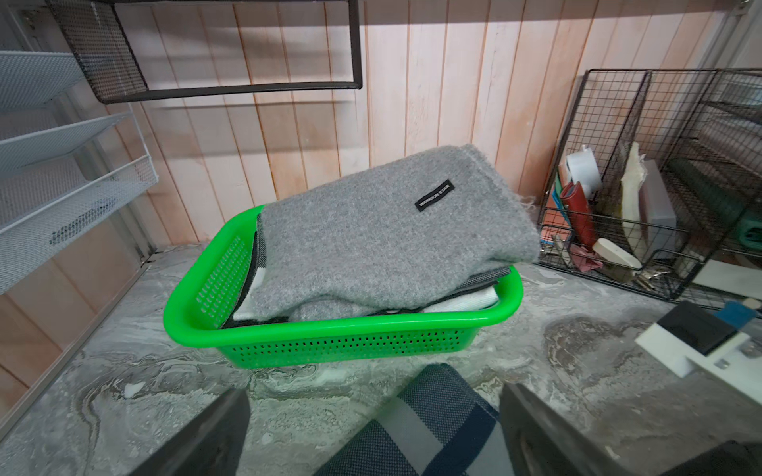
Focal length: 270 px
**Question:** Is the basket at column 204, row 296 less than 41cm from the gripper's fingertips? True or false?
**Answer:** True.

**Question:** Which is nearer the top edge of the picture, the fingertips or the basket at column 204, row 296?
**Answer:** The basket at column 204, row 296.

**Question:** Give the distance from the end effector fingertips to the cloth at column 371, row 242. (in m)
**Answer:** 0.216

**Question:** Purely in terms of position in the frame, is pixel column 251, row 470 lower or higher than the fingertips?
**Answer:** Lower.

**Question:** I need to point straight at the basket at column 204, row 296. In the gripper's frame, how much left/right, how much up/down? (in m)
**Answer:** 0.196 left and 0.103 down

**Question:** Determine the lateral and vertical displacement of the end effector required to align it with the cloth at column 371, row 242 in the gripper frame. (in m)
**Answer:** 0.004 left and 0.050 down

